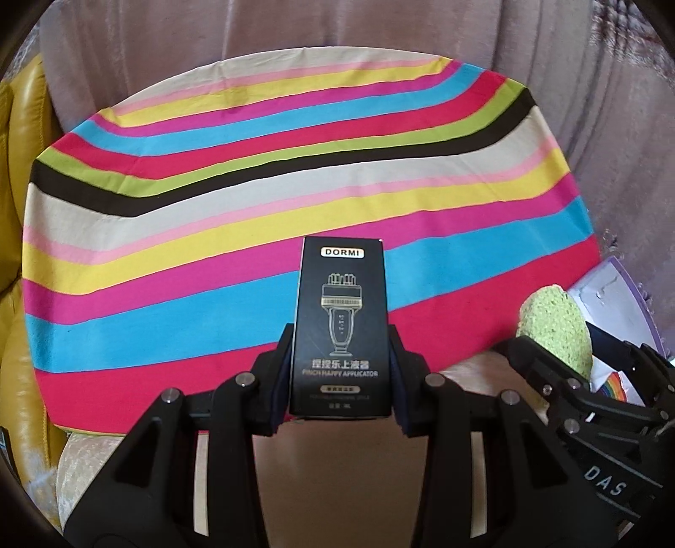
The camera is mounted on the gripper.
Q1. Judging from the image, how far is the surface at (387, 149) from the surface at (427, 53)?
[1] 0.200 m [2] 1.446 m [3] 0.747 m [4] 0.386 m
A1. 4

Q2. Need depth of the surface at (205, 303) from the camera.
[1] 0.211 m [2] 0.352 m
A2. 1

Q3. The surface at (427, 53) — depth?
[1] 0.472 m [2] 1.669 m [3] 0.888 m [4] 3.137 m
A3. 1

